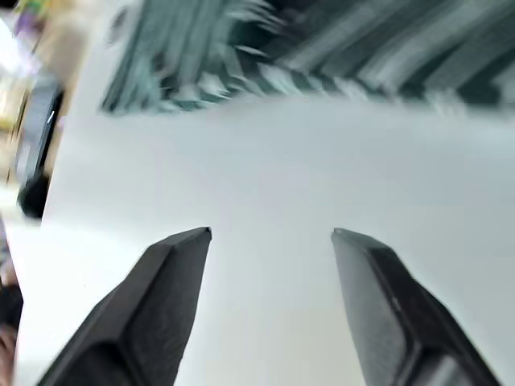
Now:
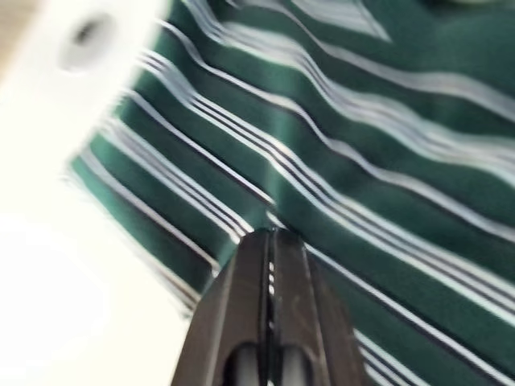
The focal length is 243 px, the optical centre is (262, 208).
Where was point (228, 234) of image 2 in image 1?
[164, 53]
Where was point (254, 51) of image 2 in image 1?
out of view
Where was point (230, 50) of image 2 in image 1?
out of view
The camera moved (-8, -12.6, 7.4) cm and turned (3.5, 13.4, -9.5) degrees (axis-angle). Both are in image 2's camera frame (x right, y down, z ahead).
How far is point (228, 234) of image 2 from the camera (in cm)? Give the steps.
In image 1: (164, 53)
Lens distortion: small
Corrected for the turn = (164, 53) rotated by (-3.5, -13.4, 9.5) degrees = (126, 37)
Shift in y = 37 - 234 = -197 px
Pixels from centre = 37 - 208 = -171 px
Depth = (focal length · move down - pixels from centre · move ahead) / shift = (243 · (-12.6) - (-171) · 7.4) / (-197) = (-3061.8 - (-1265.4)) / (-197) = -1796.4 / (-197) = 9.1 cm
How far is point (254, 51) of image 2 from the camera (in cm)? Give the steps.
In image 1: out of view, so can't triangulate
Depth ≈ 10.1 cm
